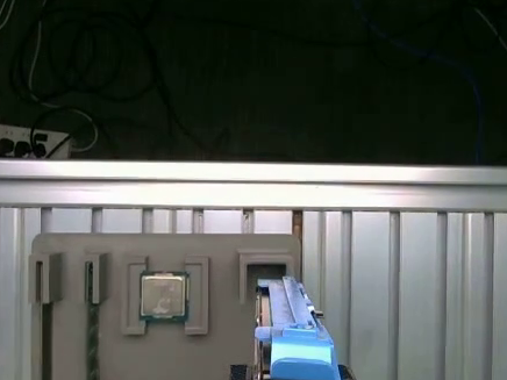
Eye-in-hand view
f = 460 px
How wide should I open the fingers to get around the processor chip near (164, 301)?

~3.5 cm.

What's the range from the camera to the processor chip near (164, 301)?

~34.4 cm.

